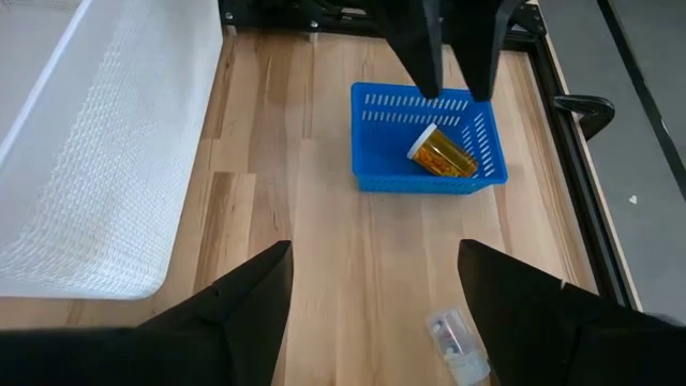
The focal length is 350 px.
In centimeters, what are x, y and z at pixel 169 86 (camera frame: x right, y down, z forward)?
(-14.4, -8.7, 27.6)

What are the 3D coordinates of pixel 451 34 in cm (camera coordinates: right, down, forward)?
(7.3, -11.5, 24.9)

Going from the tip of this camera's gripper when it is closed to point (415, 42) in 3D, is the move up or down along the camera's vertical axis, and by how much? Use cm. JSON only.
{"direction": "up", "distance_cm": 10.3}

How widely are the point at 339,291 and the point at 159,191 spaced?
0.179 m

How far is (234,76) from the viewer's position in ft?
1.376

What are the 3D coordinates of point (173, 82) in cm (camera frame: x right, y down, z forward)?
(-14.3, -9.2, 28.0)

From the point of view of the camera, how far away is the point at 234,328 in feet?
0.202

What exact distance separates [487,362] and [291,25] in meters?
0.442

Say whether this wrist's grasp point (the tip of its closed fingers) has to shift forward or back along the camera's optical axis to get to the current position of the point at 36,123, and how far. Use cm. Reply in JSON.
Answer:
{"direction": "forward", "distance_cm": 3.1}

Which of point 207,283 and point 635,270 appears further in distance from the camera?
point 635,270

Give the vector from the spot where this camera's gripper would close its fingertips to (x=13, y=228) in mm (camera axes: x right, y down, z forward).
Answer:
(-146, -5, 29)

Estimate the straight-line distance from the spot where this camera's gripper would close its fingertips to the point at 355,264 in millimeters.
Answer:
240

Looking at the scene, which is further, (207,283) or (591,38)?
(591,38)

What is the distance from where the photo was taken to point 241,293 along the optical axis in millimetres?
70

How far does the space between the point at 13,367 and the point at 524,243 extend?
0.407 m

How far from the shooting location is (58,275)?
0.175m

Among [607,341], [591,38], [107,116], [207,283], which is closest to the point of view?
[607,341]

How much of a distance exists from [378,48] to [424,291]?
32.2cm

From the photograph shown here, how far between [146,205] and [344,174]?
7.70 inches

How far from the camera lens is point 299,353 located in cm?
30.4

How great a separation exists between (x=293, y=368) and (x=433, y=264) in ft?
0.540

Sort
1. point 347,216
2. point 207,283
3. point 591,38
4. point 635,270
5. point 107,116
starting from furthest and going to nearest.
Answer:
point 591,38
point 635,270
point 347,216
point 207,283
point 107,116

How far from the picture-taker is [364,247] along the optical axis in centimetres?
35.2

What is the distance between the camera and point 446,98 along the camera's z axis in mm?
388

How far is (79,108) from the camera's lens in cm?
16.6

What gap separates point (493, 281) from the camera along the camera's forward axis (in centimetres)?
8.5
